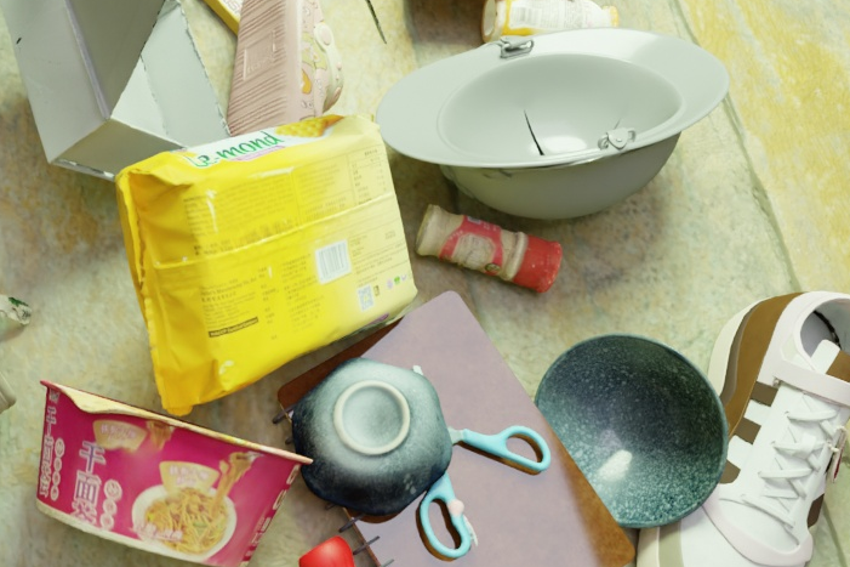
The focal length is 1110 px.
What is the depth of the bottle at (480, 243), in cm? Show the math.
Endpoints: (418, 228), (558, 270)
Real size: about 11.2 cm
Size in the image = sqrt((558 - 418)^2 + (270 - 228)^2) = 146 px
Distance = focal length * real size / size in the image = 1110 * 11.2 / 146 = 85.2 cm
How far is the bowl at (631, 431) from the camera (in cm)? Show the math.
Endpoints: (583, 341), (697, 509)
Real size: about 14.5 cm
Size in the image = sqrt((697 - 583)^2 + (509 - 341)^2) = 203 px
Distance = focal length * real size / size in the image = 1110 * 14.5 / 203 = 79.3 cm
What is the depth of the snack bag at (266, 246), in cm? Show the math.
Endpoints: (136, 293), (405, 232)
Real size: about 18.2 cm
Size in the image = sqrt((405 - 136)^2 + (293 - 232)^2) = 276 px
Distance = focal length * real size / size in the image = 1110 * 18.2 / 276 = 73.2 cm
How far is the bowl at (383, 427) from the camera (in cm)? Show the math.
Endpoints: (292, 440), (453, 440)
Real size: about 10.7 cm
Size in the image = 453 - 292 = 161 px
Distance = focal length * real size / size in the image = 1110 * 10.7 / 161 = 73.8 cm
